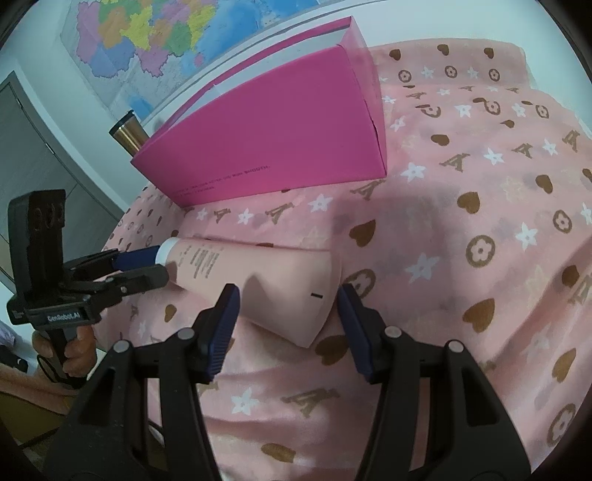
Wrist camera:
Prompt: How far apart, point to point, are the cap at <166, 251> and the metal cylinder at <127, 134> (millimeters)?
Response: 457

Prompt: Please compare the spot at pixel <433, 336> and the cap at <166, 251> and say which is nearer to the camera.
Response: spot at pixel <433, 336>

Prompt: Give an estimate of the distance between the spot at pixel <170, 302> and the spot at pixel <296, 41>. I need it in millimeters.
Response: 382

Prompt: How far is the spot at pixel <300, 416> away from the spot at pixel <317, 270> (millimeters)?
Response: 81

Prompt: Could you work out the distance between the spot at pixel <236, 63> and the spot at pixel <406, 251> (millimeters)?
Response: 440

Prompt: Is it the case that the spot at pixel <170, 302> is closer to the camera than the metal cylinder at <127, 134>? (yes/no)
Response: yes

